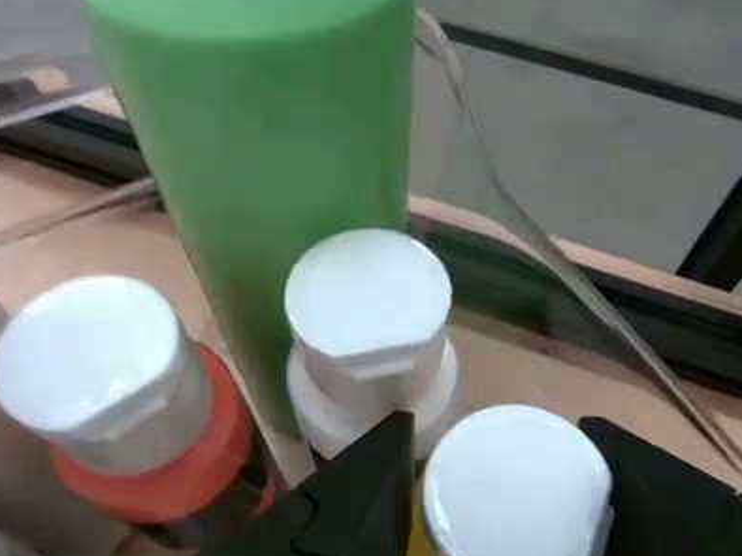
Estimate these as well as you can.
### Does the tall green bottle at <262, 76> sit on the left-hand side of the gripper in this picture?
yes

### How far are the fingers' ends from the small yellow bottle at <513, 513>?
2.8 cm

